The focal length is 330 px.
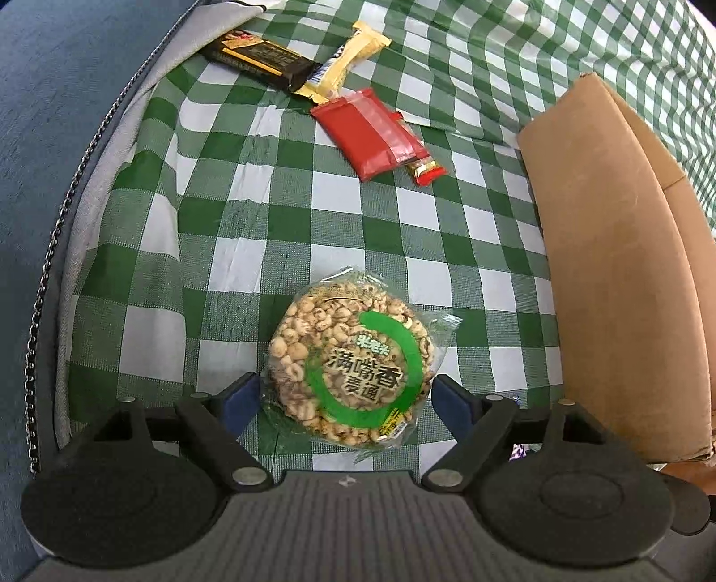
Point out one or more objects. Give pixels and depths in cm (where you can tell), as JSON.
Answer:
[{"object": "small red-gold candy", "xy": [424, 168], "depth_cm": 23.4}, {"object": "blue cushion", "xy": [53, 134]}, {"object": "red packet", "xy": [372, 130], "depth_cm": 21.7}, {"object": "yellow bar", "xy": [349, 62], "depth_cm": 21.8}, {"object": "round puffed-grain cake", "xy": [354, 371], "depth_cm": 13.0}, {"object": "black bar", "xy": [255, 56], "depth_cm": 20.2}]

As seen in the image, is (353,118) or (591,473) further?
(353,118)

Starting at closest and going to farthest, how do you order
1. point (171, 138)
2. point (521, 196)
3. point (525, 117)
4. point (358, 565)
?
point (358, 565)
point (171, 138)
point (521, 196)
point (525, 117)

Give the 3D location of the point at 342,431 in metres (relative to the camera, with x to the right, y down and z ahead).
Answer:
(-0.003, 0.053, 0.128)

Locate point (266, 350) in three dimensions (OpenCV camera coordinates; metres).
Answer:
(-0.042, 0.026, 0.163)

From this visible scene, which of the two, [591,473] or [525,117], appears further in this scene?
[525,117]

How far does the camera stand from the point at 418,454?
169mm

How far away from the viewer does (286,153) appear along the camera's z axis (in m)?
0.206

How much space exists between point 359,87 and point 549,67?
14.32 inches

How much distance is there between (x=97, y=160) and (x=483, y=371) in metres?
0.276

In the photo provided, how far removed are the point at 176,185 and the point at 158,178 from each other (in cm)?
3.2

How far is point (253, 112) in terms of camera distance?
0.207 meters

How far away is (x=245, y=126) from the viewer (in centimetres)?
20.2

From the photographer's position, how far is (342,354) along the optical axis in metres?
0.130

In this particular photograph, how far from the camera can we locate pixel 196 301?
160 mm

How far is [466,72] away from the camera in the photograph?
1.048 ft

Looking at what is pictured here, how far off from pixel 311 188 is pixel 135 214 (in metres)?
0.109

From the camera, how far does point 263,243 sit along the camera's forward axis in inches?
7.12
